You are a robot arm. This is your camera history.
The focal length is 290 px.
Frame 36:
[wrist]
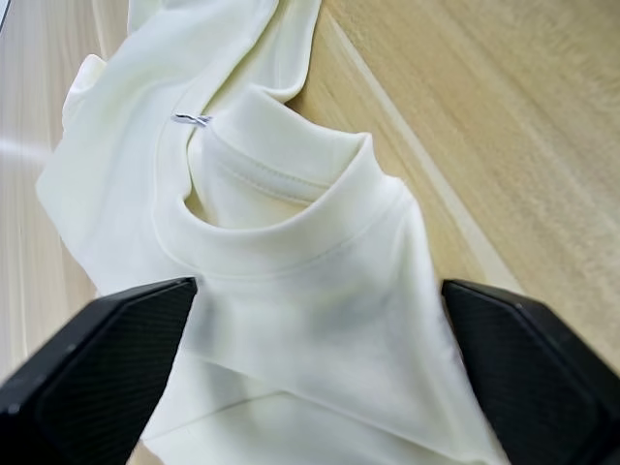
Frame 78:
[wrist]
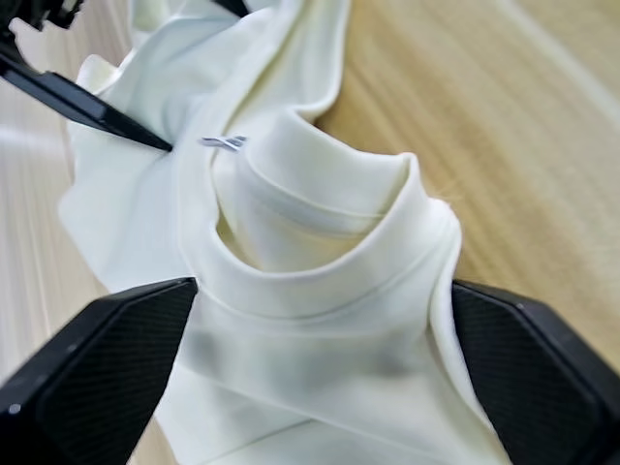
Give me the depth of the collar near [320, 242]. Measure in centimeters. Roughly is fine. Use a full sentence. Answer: The collar near [320, 242] appears at a camera distance of 9 centimeters.
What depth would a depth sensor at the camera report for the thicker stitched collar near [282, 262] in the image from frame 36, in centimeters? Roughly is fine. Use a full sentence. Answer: The thicker stitched collar near [282, 262] in the image from frame 36 has a depth from the camera of 10 centimeters.
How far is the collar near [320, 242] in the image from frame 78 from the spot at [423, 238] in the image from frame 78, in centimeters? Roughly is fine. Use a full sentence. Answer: The 3D distance between the collar near [320, 242] in the image from frame 78 and the spot at [423, 238] in the image from frame 78 comes to 3 centimeters.
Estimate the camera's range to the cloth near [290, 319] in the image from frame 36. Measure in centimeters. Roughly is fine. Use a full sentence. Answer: In camera coordinates, the cloth near [290, 319] in the image from frame 36 has a depth of 10 centimeters.
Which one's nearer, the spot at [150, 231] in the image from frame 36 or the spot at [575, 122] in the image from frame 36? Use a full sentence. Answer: Between the spot at [150, 231] in the image from frame 36 and the spot at [575, 122] in the image from frame 36, the one closer to the camera is the spot at [575, 122] in the image from frame 36.
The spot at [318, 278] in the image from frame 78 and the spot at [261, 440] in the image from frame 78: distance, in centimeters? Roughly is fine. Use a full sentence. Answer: Going straight from the spot at [318, 278] in the image from frame 78 to the spot at [261, 440] in the image from frame 78 covers 7 centimeters.
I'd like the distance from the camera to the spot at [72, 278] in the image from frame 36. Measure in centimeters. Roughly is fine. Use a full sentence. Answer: From the lens, the spot at [72, 278] in the image from frame 36 is about 22 centimeters away.
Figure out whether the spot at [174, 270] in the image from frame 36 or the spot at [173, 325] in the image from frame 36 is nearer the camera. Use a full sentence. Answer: Between the spot at [173, 325] in the image from frame 36 and the spot at [174, 270] in the image from frame 36, the lens is nearest to the spot at [173, 325] in the image from frame 36.
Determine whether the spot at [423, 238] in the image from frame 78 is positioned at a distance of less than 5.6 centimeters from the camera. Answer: No.
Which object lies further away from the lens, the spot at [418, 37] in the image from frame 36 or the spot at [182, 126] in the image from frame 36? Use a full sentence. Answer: Of the two, the spot at [418, 37] in the image from frame 36 and the spot at [182, 126] in the image from frame 36, the farther is the spot at [182, 126] in the image from frame 36.
